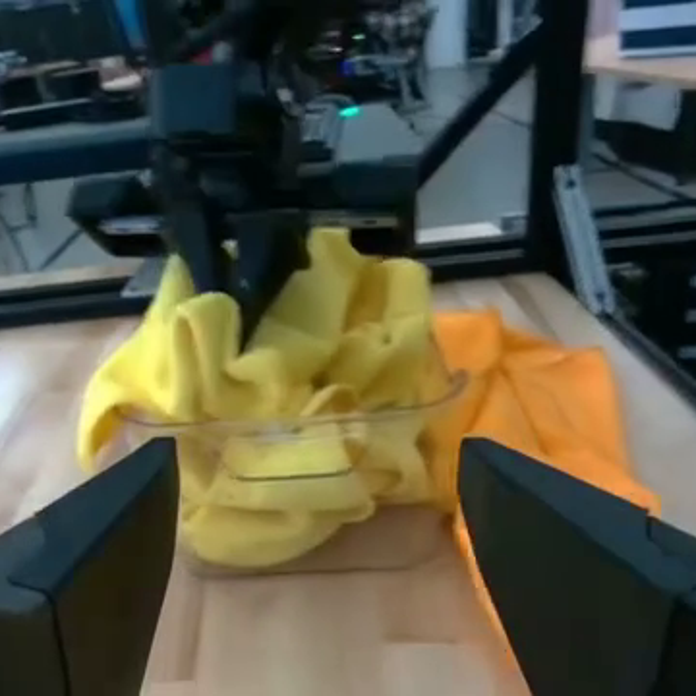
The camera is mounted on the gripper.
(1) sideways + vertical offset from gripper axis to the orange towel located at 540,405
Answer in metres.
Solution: 0.169 metres to the right and 0.116 metres down.
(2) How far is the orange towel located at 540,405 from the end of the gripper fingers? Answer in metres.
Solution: Roughly 0.345 metres.
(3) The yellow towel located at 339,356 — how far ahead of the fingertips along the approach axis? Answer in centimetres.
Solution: Roughly 20.4 centimetres.
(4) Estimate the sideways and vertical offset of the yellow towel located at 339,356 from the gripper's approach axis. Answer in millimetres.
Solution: 27 millimetres to the right and 55 millimetres down.
